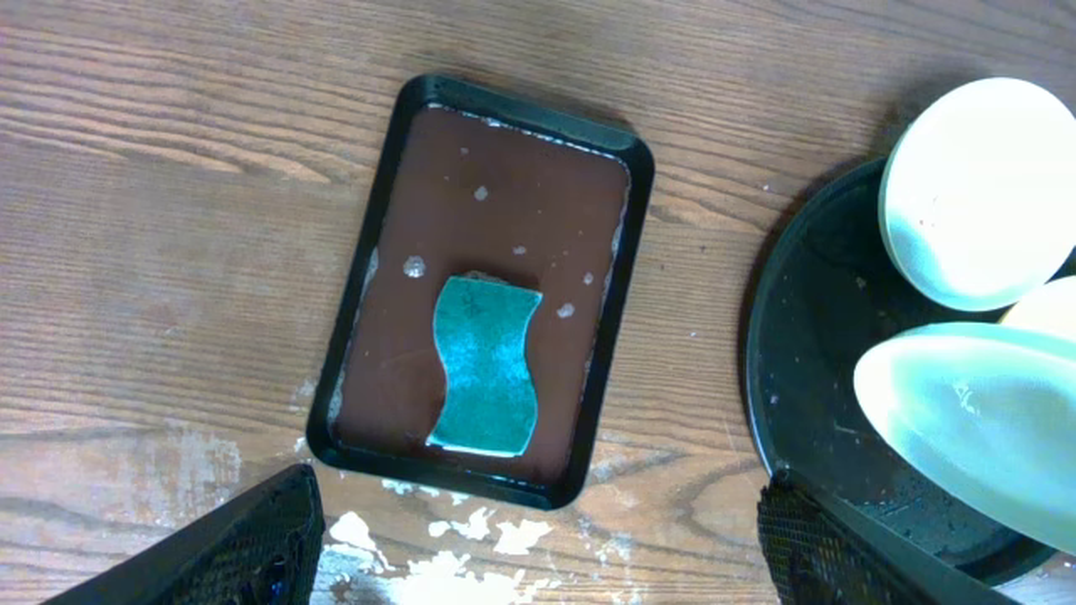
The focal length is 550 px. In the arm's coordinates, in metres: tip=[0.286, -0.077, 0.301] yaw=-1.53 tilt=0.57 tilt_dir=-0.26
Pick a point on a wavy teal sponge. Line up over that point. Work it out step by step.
Wavy teal sponge: pixel (490, 368)
Spot straight below the gripper: (462, 387)
Gap right in the picture ≈ 0.019 m
Gap up in the picture ≈ 0.014 m
Picture right, in the arm's axes = (cos(yaw), sin(yaw)) = (cos(-1.53), sin(-1.53)) = (0.041, -0.999)
Picture up, in the arm's axes = (-sin(yaw), cos(yaw)) = (0.999, 0.041)
Move = gap right * picture right + gap up * picture up = 0.019 * (0.041, -0.999) + 0.014 * (0.999, 0.041) = (0.015, -0.018) m
Goal = tip + move = (0.286, -0.077) + (0.015, -0.018) = (0.301, -0.095) m
Distance to move = sqrt(0.015^2 + (-0.018)^2) = 0.023 m
Lined up to begin with (within 0.02 m)? 0.023 >= 0.02, so no
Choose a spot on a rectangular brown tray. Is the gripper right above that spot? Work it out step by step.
Rectangular brown tray: pixel (389, 237)
Spot straight below the gripper: (462, 387)
Gap right in the picture ≈ -0.055 m
Gap up in the picture ≈ 0.106 m
Picture right, in the arm's axes = (cos(yaw), sin(yaw)) = (cos(-1.53), sin(-1.53)) = (0.041, -0.999)
Picture up, in the arm's axes = (-sin(yaw), cos(yaw)) = (0.999, 0.041)
Move = gap right * picture right + gap up * picture up = -0.055 * (0.041, -0.999) + 0.106 * (0.999, 0.041) = (0.104, 0.059) m
Goal = tip + move = (0.286, -0.077) + (0.104, 0.059) = (0.390, -0.018) m
Distance to move = sqrt(0.104^2 + 0.059^2) = 0.120 m
Lined up (within 0.02 m)? 0.120 >= 0.02, so no
